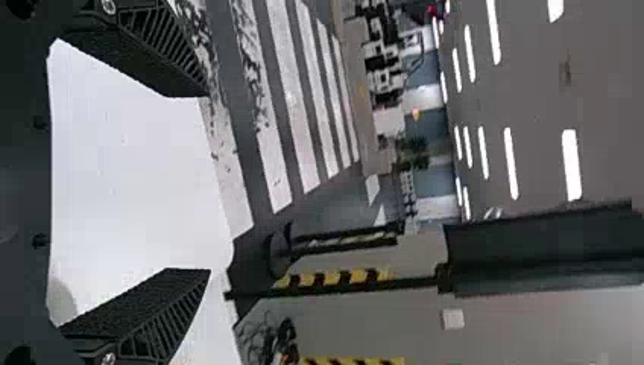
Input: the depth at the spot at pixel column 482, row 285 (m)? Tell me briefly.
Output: 1.40 m.
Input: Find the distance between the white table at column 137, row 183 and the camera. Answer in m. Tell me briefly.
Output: About 0.44 m.
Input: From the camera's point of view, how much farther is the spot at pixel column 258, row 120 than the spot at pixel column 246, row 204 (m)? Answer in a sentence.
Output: That's about 0.34 m.
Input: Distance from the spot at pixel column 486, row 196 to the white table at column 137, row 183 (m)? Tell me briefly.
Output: About 9.02 m apart.
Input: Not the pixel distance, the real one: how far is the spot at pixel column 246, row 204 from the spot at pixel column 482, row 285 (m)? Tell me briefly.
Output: Approximately 1.44 m.
